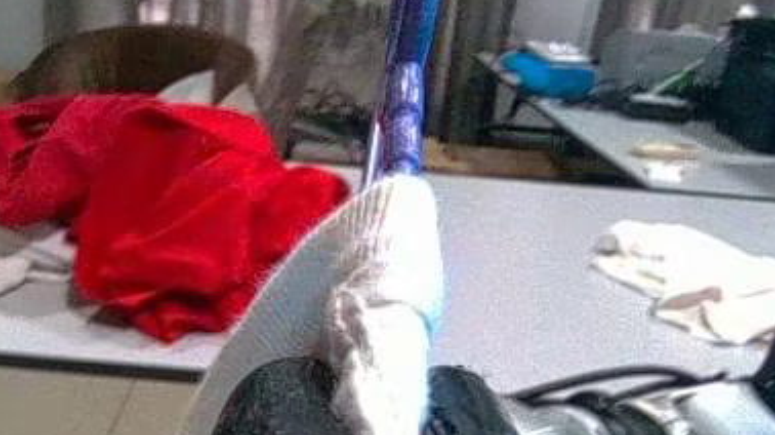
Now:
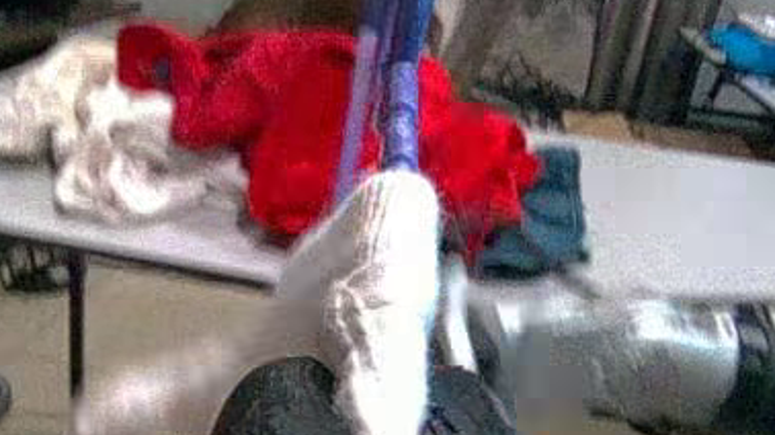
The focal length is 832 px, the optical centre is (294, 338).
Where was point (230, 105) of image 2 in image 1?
[48, 177]
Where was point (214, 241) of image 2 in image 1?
[44, 325]
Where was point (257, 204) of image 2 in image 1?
[87, 280]
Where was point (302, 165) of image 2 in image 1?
[131, 236]
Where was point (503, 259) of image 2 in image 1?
hidden
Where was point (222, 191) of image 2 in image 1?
[48, 270]
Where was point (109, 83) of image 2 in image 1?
out of view
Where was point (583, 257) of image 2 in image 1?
hidden
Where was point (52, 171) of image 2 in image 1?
out of view
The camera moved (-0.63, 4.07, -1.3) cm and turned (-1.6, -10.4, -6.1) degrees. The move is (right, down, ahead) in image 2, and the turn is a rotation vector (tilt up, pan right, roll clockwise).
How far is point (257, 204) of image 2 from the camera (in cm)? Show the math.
Same point in image 1: (87, 280)
Lens distortion: small
Corrected for the turn = (87, 280) rotated by (1.6, 10.4, 6.1) degrees = (250, 245)
Parallax in y = 245 - 204 = 41 px
Pixels from centre = 245 - 338 = -93 px
Depth = (focal length * move down - pixels from centre * move ahead) / parallax = (832 * 4.07 - (-93) * (-1.3)) / 41 = (3386.24 - 120.9) / 41 = 3265.34 / 41 = 79.6 cm
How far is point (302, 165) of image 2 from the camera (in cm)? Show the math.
Same point in image 1: (131, 236)
Lens distortion: small
Corrected for the turn = (131, 236) rotated by (1.6, 10.4, 6.1) degrees = (296, 206)
Parallax in y = 206 - 165 = 41 px
Pixels from centre = 206 - 338 = -132 px
Depth = (focal length * move down - pixels from centre * move ahead) / parallax = (832 * 4.07 - (-132) * (-1.3)) / 41 = (3386.24 - 171.6) / 41 = 3214.64 / 41 = 78.4 cm
